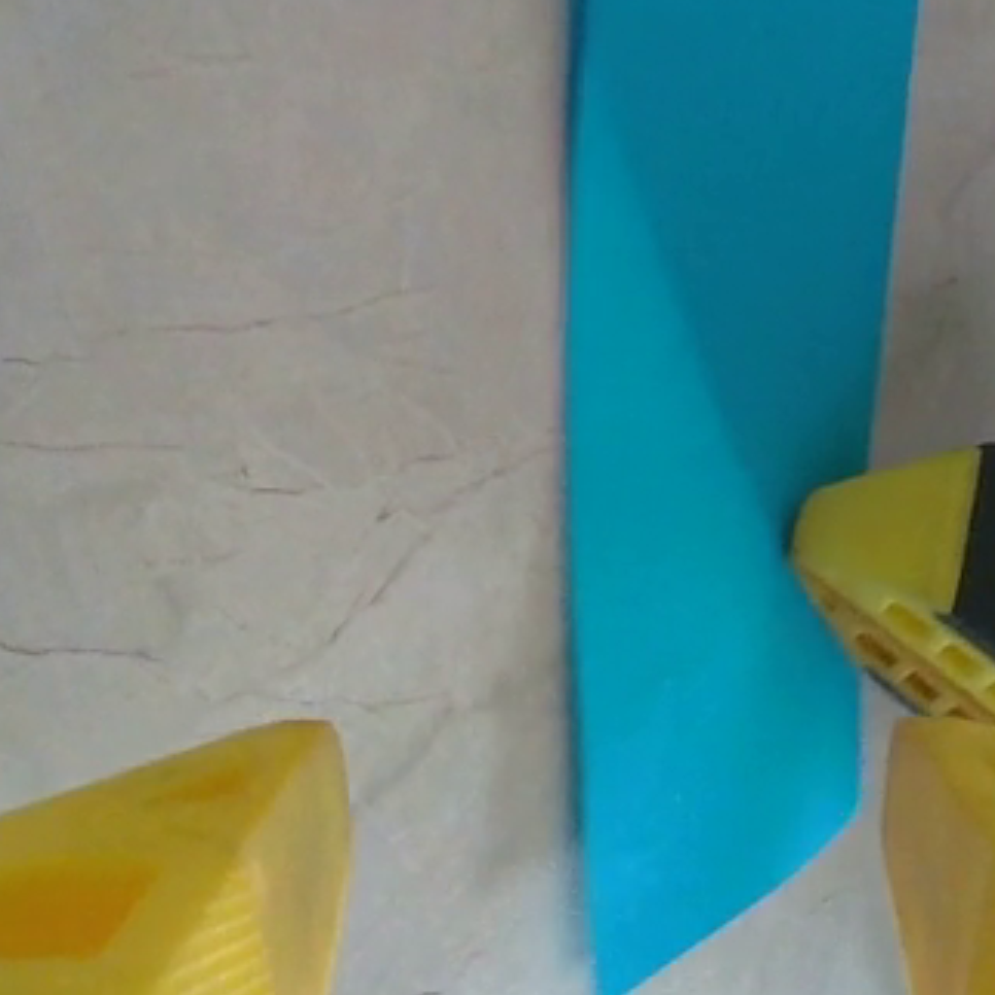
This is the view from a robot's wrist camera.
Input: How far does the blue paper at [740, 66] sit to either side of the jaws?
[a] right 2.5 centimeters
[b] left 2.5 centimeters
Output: [a]
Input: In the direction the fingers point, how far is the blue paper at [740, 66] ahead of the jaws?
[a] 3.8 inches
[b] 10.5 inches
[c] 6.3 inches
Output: [c]
